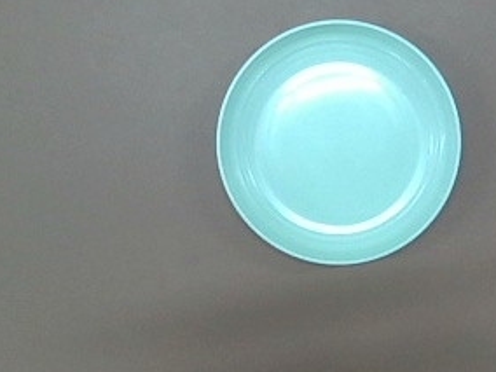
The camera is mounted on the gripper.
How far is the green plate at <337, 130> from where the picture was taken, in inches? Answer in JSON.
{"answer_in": 22.2}
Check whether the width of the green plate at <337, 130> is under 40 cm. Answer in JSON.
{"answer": true}
